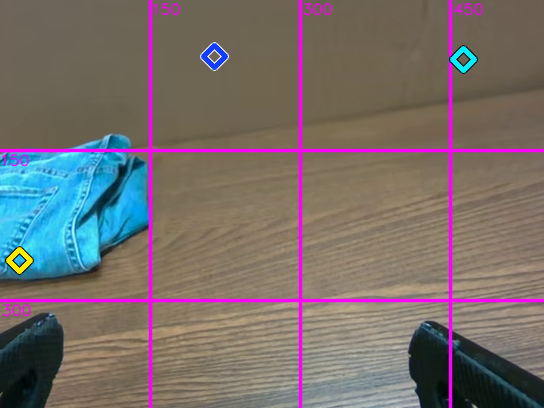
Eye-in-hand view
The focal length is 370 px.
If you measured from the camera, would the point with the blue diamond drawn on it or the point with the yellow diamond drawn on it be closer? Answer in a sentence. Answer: Of the point with the yellow diamond drawn on it and the point with the blue diamond drawn on it, the one nearer the lens is the point with the yellow diamond drawn on it.
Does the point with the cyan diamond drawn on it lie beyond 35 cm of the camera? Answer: Yes
